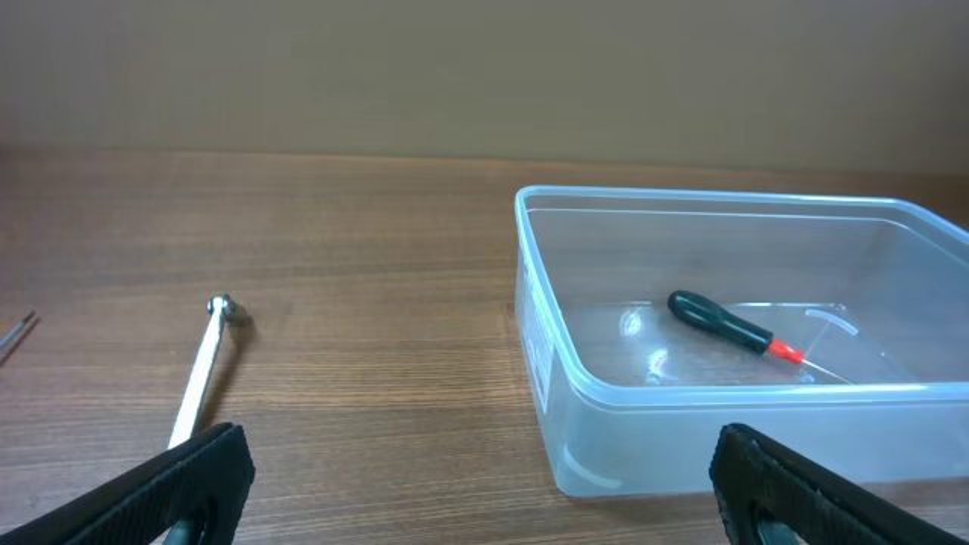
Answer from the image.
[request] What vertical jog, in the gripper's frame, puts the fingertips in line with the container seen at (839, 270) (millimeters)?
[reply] 98 millimeters down.
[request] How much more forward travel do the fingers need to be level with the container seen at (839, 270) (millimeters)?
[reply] ~284 millimeters.
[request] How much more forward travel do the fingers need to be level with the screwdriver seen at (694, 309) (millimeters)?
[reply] ~251 millimeters.
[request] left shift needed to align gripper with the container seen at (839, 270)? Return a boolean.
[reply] False
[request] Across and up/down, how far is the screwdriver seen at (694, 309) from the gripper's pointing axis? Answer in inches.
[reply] 6 inches right, then 5 inches down.
